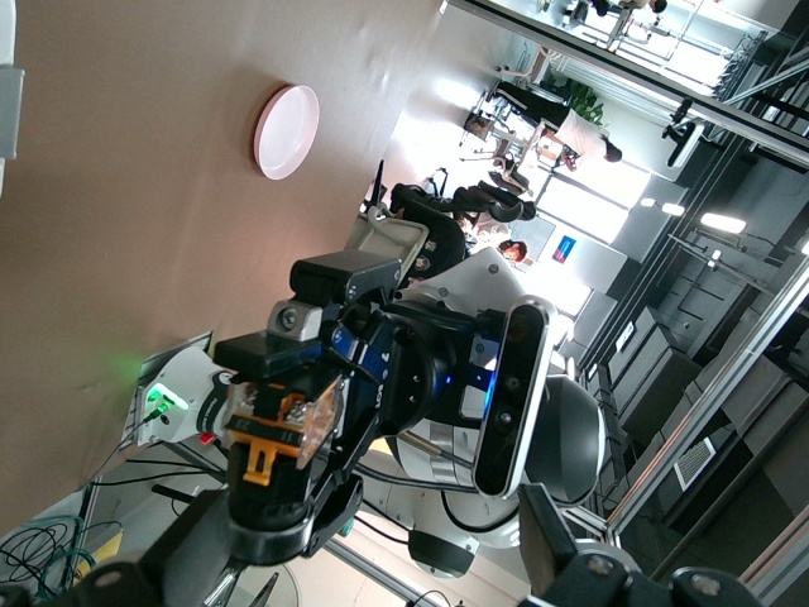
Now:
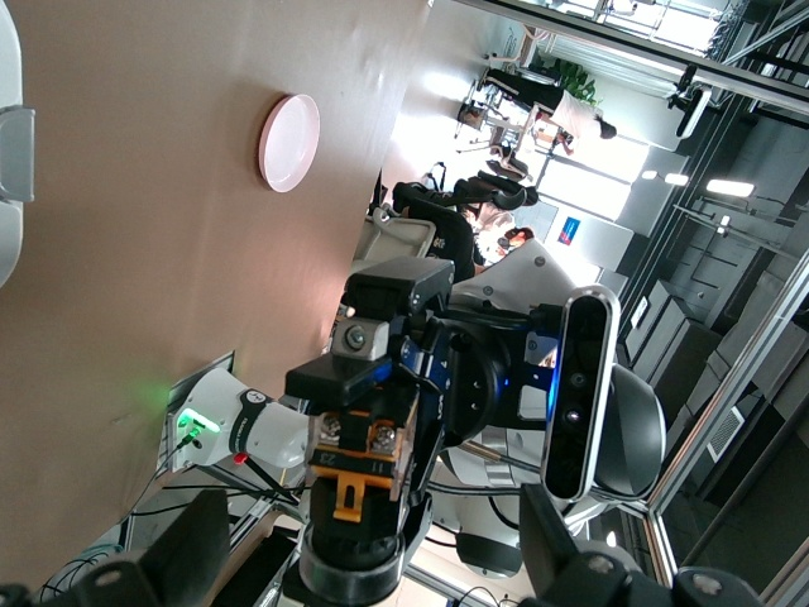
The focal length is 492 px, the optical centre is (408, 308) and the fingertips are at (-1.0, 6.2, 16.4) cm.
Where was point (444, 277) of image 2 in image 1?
[388, 273]
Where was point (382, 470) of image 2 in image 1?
[291, 439]
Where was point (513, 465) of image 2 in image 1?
[456, 463]
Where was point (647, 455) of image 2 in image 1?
[584, 465]
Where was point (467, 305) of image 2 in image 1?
[421, 303]
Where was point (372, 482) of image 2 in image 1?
[283, 450]
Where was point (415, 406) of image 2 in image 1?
[336, 387]
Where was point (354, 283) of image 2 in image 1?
[297, 269]
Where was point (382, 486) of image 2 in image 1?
[291, 455]
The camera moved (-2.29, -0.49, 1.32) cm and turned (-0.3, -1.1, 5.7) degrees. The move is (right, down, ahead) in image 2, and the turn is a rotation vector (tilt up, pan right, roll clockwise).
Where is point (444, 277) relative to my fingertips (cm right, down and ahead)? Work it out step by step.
Same point in image 1: (388, 273)
Lens distortion: small
Corrected for the turn = (388, 273) rotated by (0.3, 1.1, -5.7) degrees = (394, 272)
Disparity in x = 394 - 444 = -50 px
Pixels from centre = 394 - 408 = -14 px
Depth = (focal length * move right - pixels from centre * move ahead) / disparity = (492 * (-2.29) - (-14) * 1.32) / (-50) = (-1126.68 - (-18.48)) / (-50) = -1108.2 / (-50) = 22.2 cm
Right of the camera = (x - centre x) * depth / focal length = (444 - 408) * 22.2 / 492 = 1.6 cm
Down from the camera = (y - centre y) * depth / focal length = (277 - 308) * 22.2 / 492 = -1.4 cm
Offset = (right, down, depth) - fingertips = (1.6, -1.4, 22.2) - (-1.0, 6.2, 16.4) = (2.6, -7.6, 5.8) cm
Is that point where the fingertips would close? no
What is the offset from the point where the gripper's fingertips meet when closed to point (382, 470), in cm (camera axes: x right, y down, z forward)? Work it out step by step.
Same point in image 1: (291, 439)
Lens distortion: small
Corrected for the turn = (291, 439) rotated by (0.3, 1.1, -5.7) degrees = (314, 446)
Disparity in x = 314 - 382 = -68 px
Pixels from centre = 314 - 408 = -94 px
Depth = (focal length * move right - pixels from centre * move ahead) / disparity = (492 * (-2.29) - (-94) * 1.32) / (-68) = (-1126.68 - (-124.08)) / (-68) = -1002.6 / (-68) = 14.7 cm
Right of the camera = (x - centre x) * depth / focal length = (382 - 408) * 14.7 / 492 = -0.8 cm
Down from the camera = (y - centre y) * depth / focal length = (470 - 308) * 14.7 / 492 = 4.8 cm
Offset = (right, down, depth) - fingertips = (-0.8, 4.8, 14.7) - (-1.0, 6.2, 16.4) = (0.2, -1.4, -1.7) cm
Is that point where the fingertips would close? maybe
